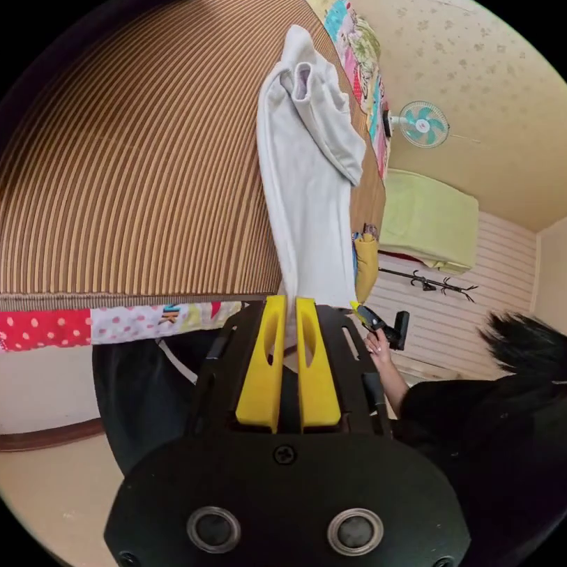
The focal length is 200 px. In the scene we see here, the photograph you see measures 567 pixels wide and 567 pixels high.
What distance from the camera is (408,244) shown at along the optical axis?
6.550ft

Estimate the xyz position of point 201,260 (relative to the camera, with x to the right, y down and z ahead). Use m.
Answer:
(-0.116, -0.034, 0.267)

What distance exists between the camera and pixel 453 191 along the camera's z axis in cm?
169.9

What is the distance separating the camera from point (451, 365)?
2016 millimetres

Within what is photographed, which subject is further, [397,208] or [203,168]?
[397,208]

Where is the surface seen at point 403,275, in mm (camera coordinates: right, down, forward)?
(1608, -139, 2355)

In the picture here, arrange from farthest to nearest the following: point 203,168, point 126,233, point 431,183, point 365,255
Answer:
point 431,183 > point 365,255 > point 203,168 > point 126,233

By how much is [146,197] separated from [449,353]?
327.8 centimetres

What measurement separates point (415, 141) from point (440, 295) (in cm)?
196.7

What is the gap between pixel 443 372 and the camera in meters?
2.041

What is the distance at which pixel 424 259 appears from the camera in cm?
210.5

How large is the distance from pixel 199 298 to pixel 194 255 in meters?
0.064

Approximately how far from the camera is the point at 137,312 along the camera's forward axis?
205 mm

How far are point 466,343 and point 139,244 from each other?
3.322 meters

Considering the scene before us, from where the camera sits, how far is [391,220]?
205.2cm

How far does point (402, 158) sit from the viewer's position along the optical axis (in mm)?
1706

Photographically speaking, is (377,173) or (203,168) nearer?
(203,168)

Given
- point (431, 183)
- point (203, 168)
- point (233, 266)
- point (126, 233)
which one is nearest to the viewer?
point (126, 233)

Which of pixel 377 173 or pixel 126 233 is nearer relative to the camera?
pixel 126 233

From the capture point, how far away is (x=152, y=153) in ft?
0.551

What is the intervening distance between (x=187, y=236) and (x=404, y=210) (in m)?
2.464

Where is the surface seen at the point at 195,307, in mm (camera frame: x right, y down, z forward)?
(-132, 33, 278)

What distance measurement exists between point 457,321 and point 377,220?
2120mm
